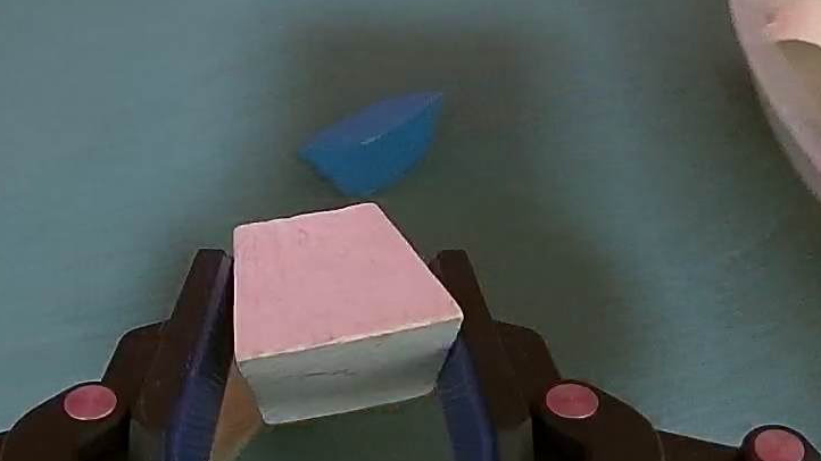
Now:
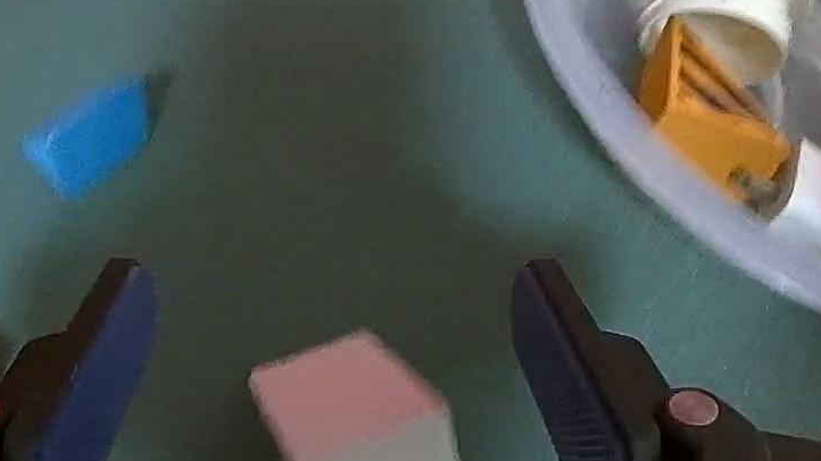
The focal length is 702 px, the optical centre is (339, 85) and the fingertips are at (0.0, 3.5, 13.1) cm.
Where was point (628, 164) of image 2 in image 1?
out of view
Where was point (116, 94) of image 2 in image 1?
[419, 104]
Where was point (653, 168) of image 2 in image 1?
out of view
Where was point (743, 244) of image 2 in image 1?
out of view
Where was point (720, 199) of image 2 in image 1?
out of view
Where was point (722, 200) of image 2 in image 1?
out of view
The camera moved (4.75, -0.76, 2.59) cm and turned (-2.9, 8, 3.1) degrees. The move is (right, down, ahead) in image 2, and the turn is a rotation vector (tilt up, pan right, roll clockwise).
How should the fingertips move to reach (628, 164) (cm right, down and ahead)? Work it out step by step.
In image 1: out of view, so can't triangulate
Estimated depth ~ 15.8 cm
Right of the camera ~ 7.0 cm
Down from the camera ~ 1.9 cm
From the fingertips = (right, down, depth) - fingertips = (7.0, 1.9, 15.8) - (0.0, 3.5, 13.1) = (7.0, -1.6, 2.7) cm
Would closing now pinch that exact spot? no
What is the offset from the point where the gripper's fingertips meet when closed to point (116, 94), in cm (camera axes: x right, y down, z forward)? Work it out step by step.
In image 1: (419, 104)
Lens distortion: small
Without the rotation = (419, 104) rotated by (2.9, -8, -3.1) degrees = (321, 67)
Shift in x = 321 - 116 = 205 px
Pixels from centre = 321 - 339 = -18 px
Depth = (focal length * move right - pixels from centre * move ahead) / shift = (702 * 4.75 - (-18) * 2.59) / 205 = (3334.5 - (-46.62)) / 205 = 3381.12 / 205 = 16.5 cm
Right of the camera ~ -5.4 cm
Down from the camera ~ 0.2 cm
From the fingertips = (right, down, depth) - fingertips = (-5.4, 0.2, 16.5) - (0.0, 3.5, 13.1) = (-5.4, -3.3, 3.4) cm
Would closing now pinch that exact spot? no
